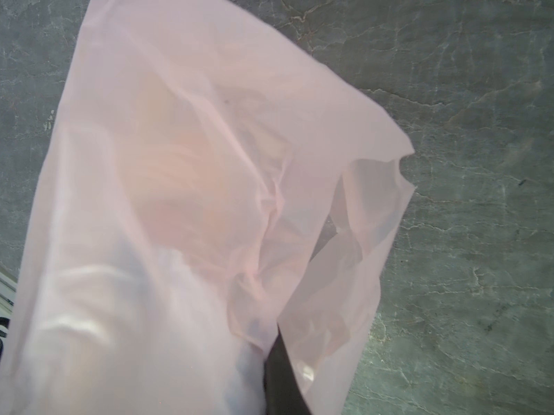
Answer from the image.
**Question:** Estimate, in the real 3D scene, the distance from point column 470, row 200 to point column 347, row 29.
[A] 11.9 inches
[B] 6.9 inches
**Answer:** B

**Question:** How much is the distance from point column 342, row 220 to point column 497, row 99?
[A] 9.7 inches
[B] 5.8 inches
**Answer:** B

**Question:** Length of the straight line joining point column 496, row 66 and point column 537, row 324?
[A] 46.5 inches
[B] 14.0 inches
[C] 25.5 inches
[D] 7.7 inches
**Answer:** D

